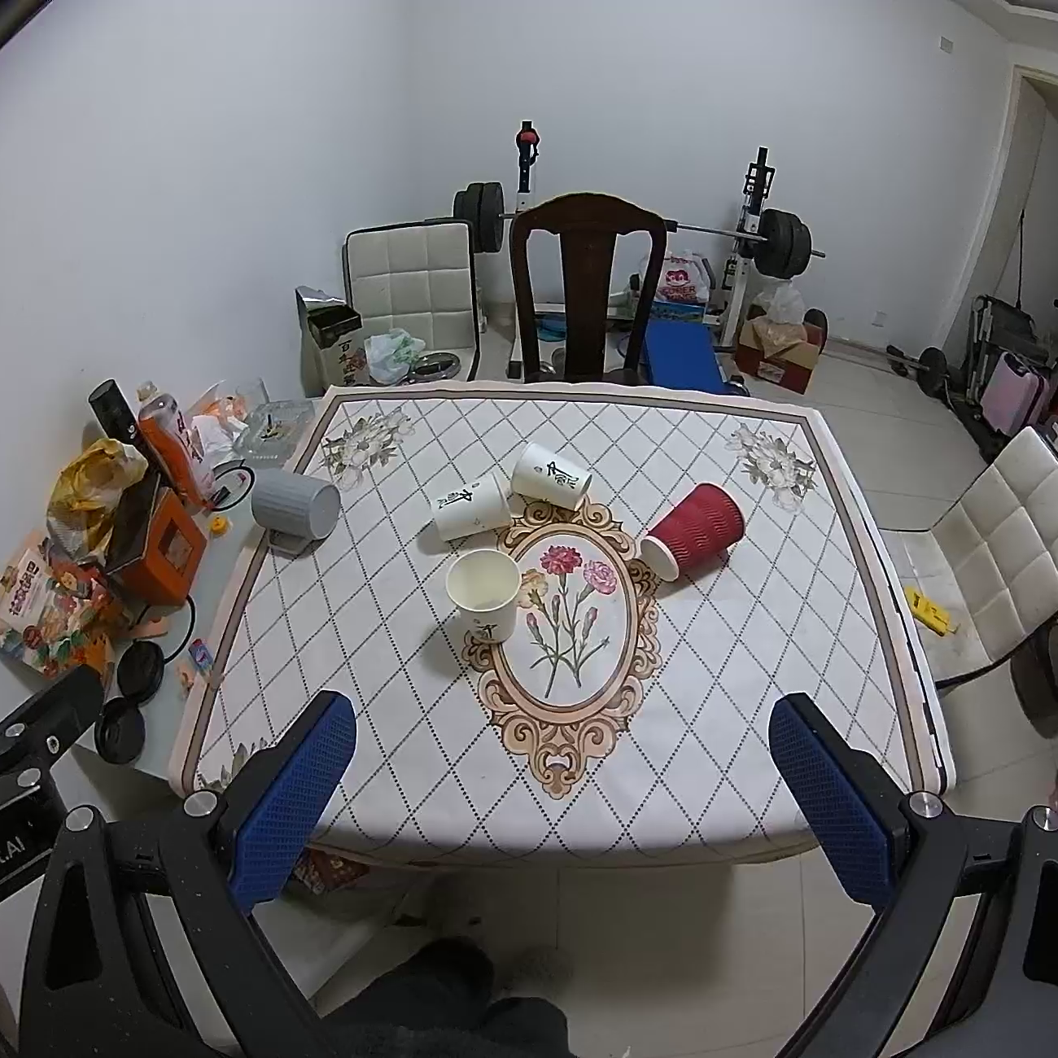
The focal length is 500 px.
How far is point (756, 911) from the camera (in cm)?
86.9
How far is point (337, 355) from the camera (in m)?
1.12
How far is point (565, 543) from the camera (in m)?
0.62
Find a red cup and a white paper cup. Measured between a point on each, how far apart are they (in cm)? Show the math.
Red cup: pixel (707, 523), depth ≈ 55.8 cm
White paper cup: pixel (544, 475), depth ≈ 61.7 cm
Difference across the image ≈ 19.8 cm
Depth difference = 61.7 − 55.8 = 5.9 cm
Straight-line distance = √(difference across the image² + depth difference²) = √(19.8² + 5.9²) = 20.7 cm
